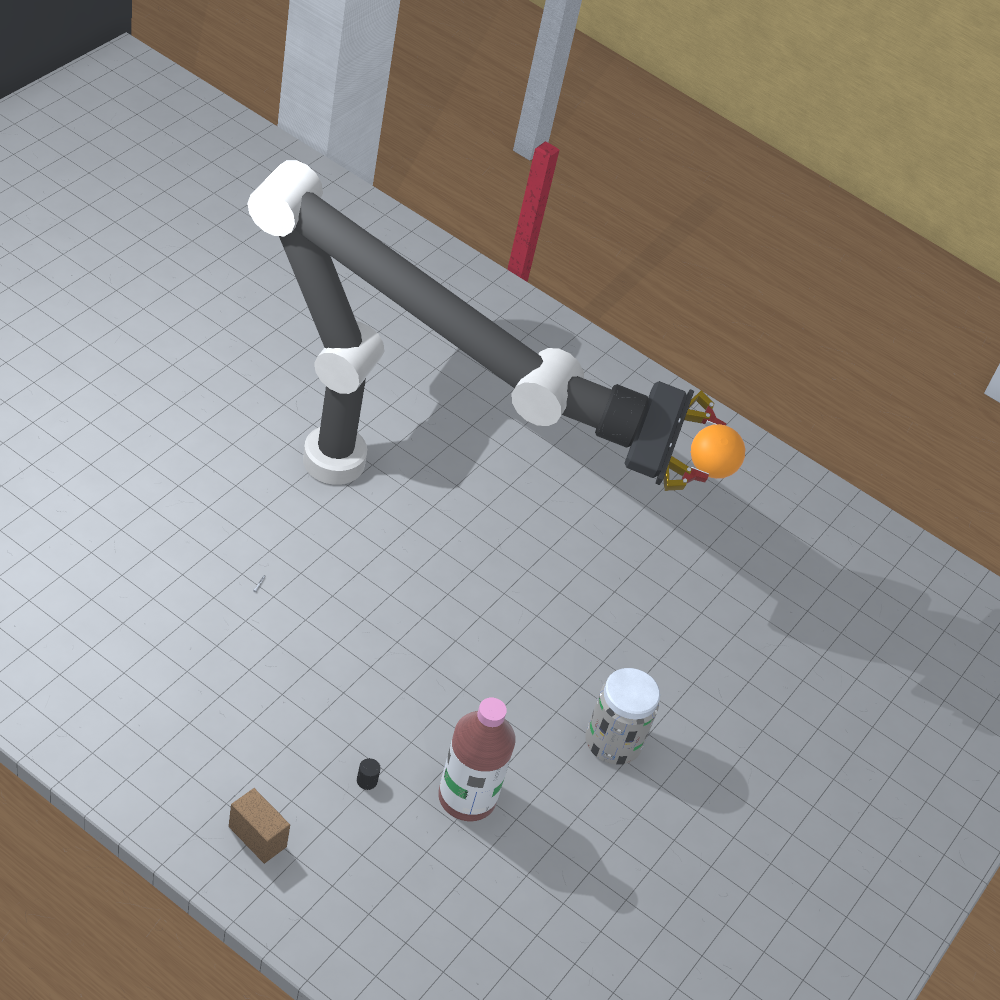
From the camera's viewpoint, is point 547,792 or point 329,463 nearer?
point 547,792

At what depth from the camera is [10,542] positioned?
221.1 cm

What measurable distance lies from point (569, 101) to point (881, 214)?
0.82 meters

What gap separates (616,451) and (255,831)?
80.7cm

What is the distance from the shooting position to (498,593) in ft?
7.51

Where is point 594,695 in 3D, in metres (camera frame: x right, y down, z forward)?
(0.116, 0.240, 2.208)

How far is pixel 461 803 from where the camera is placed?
2.04 m

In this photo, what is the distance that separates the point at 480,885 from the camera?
79.07 inches

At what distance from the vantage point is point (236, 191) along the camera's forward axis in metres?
2.72

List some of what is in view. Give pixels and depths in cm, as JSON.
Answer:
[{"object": "cap", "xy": [368, 773], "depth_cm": 204.5}, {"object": "jar", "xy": [623, 716], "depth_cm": 207.3}]

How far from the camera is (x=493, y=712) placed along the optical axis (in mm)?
1950

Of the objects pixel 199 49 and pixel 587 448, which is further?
pixel 199 49

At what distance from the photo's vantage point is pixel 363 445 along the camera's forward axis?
2370 millimetres

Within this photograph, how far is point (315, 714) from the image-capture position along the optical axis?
6.958 ft

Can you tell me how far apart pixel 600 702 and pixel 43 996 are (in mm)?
1164

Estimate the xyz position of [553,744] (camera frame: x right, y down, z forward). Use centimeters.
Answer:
(6.4, 29.2, 215.0)

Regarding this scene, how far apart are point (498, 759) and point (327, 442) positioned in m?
0.55

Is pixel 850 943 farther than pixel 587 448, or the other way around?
pixel 587 448
